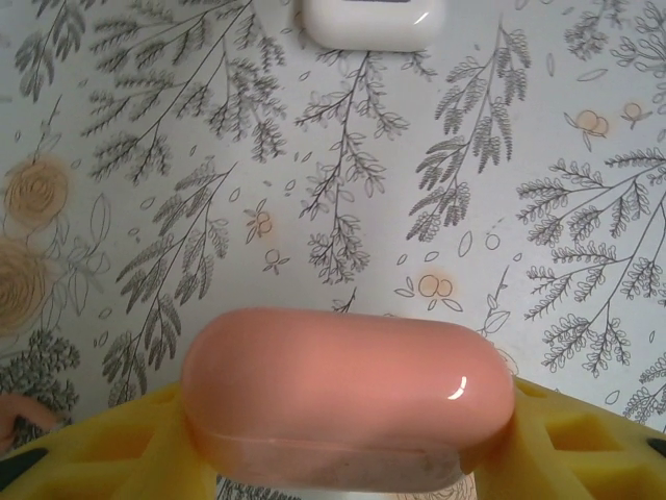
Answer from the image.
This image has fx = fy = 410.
Q1. Estimate the true distance between pixel column 414, row 445 and pixel column 315, row 416. Answer in a sentence.
A1. A straight line from pixel column 414, row 445 to pixel column 315, row 416 would be 17 mm long.

Q2. Tell me how far it is between pixel column 437, row 429 and pixel column 190, row 103. Answer in a sentence.
A2. Measured in 3D, the distance from pixel column 437, row 429 to pixel column 190, row 103 is 167 mm.

Q3. How big is the depth gap between pixel column 387, row 236 and pixel column 315, row 416? Answer in a sentence.
A3. The depth gap between pixel column 315, row 416 and the farther pixel column 387, row 236 is 105 mm.

Q4. quick q: pixel column 145, row 272 under 75 mm from the cam? Yes or no?
A4. no

Q5. the depth at pixel column 414, row 445? Answer in a sentence.
A5. The camera is separated from pixel column 414, row 445 by 64 mm.

Q6. How far is pixel column 437, row 429 from me, looking through this camera? Tell me briefly.
A6. The depth of pixel column 437, row 429 is 63 mm.

Q7. So how far away from us is pixel column 411, row 298 in this picture? Answer in a sentence.
A7. Pixel column 411, row 298 lies at roughly 163 mm from the camera.

Q8. Give the depth of pixel column 190, row 103 relative to the camera. Answer in a sentence.
A8. From the viewpoint of this photo, pixel column 190, row 103 is 177 mm away.

